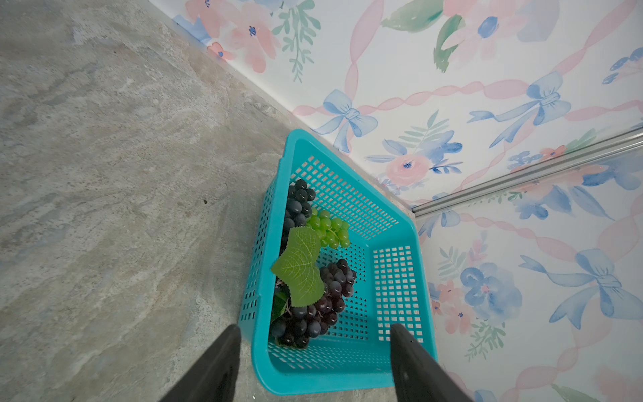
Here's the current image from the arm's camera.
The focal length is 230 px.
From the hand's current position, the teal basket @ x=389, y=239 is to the right.
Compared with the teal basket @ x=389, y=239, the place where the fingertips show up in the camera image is lower.
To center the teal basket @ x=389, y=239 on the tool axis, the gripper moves 0.16m to the right and 0.19m down.
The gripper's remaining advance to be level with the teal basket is 0.34m.
